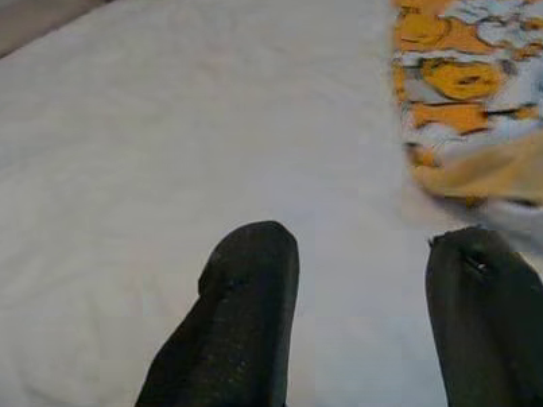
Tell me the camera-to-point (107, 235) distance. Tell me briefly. It's roughly 52.2cm from the lens.
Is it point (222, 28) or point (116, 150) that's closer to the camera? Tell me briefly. Pretty sure it's point (116, 150).
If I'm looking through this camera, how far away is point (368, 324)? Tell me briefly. It's 39.3cm away.
